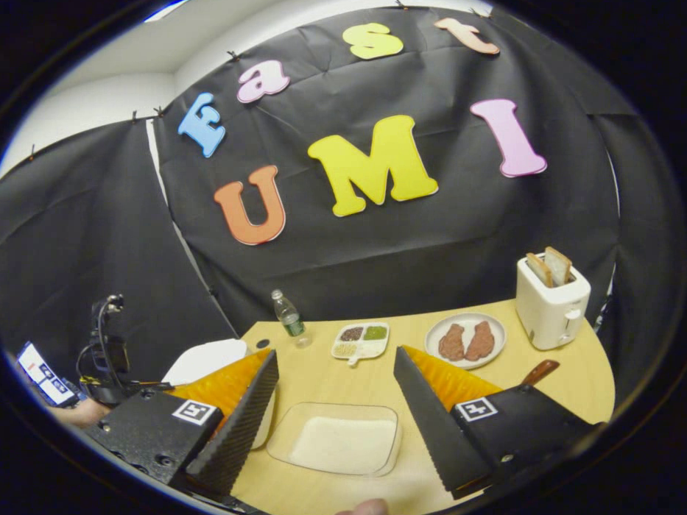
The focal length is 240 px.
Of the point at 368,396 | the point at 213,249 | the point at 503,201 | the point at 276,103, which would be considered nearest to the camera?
the point at 368,396

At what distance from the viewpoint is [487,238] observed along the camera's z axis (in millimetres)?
655

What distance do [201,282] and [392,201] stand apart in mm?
886

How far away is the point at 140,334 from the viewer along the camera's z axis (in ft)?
2.927

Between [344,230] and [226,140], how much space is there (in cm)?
64.5

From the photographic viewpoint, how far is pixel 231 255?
929 millimetres

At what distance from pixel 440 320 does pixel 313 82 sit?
0.977m

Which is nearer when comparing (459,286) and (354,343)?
(354,343)

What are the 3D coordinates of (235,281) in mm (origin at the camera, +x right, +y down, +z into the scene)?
(-478, 120, 967)

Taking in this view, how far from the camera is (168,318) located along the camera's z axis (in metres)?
0.937

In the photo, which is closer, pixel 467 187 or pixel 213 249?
pixel 467 187

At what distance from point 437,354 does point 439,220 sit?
1.471 ft

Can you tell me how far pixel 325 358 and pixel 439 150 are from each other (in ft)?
2.567

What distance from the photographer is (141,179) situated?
770 mm

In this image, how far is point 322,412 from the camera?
410mm

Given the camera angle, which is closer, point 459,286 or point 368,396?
point 368,396

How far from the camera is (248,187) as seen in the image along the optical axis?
0.822 meters

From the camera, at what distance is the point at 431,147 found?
627 millimetres

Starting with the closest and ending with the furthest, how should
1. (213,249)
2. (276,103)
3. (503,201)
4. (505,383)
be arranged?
(505,383) < (503,201) < (276,103) < (213,249)

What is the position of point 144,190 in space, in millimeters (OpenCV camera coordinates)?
(-943, -370, 788)

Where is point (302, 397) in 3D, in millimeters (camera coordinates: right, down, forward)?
(-96, 388, 477)

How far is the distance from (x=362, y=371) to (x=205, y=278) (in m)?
0.838

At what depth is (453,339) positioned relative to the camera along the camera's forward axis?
20.10 inches
